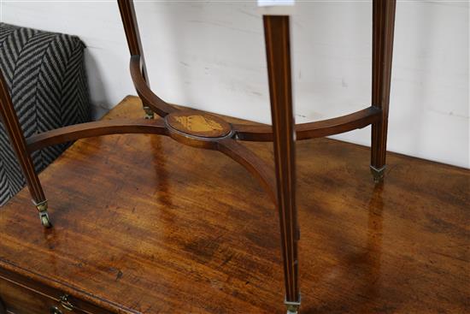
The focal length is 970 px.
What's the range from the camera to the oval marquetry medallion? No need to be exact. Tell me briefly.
Around 2.1 m.
